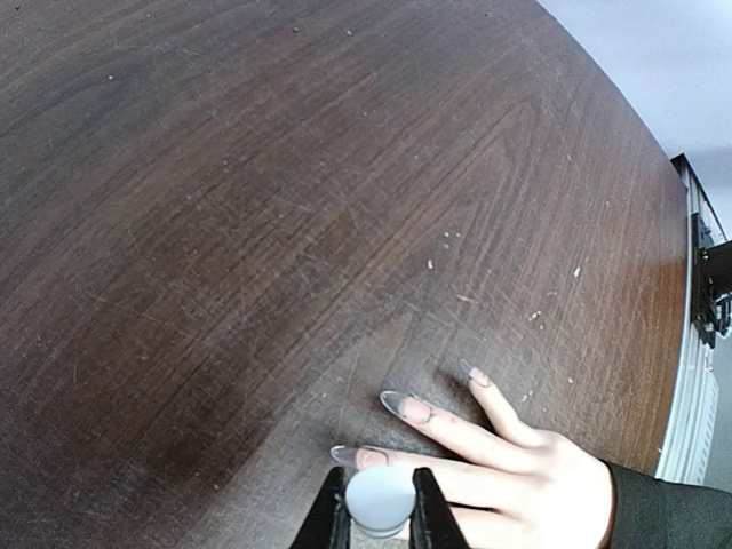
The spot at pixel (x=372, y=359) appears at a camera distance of 165 millimeters.
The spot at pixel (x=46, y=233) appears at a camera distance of 117 millimeters.
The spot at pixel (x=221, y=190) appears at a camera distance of 155 millimeters.
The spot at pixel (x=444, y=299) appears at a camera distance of 189 millimeters.
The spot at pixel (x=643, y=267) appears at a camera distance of 296 millimeters.
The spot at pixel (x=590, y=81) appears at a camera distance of 367 millimeters.
